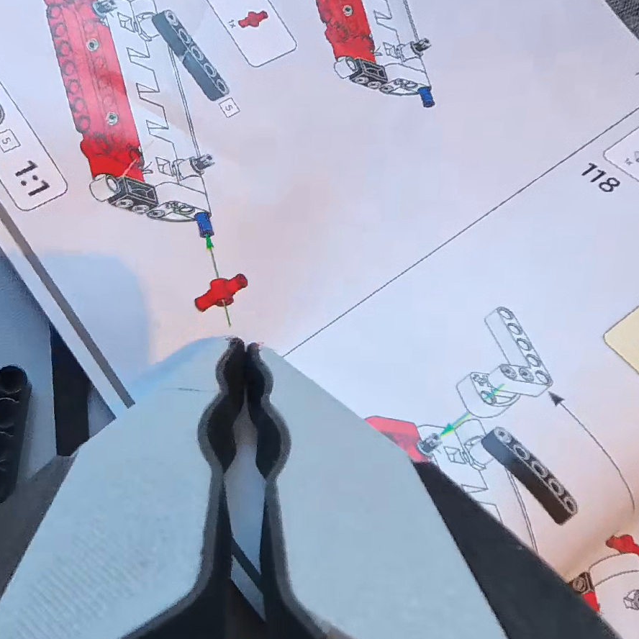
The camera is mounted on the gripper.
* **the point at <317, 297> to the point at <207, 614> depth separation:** 92 millimeters
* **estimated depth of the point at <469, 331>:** 163 millimeters
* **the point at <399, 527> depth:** 82 millimeters
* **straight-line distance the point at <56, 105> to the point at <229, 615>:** 135 millimeters
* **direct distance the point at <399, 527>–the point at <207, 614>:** 30 millimeters
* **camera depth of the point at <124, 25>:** 163 millimeters
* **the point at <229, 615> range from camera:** 132 millimeters
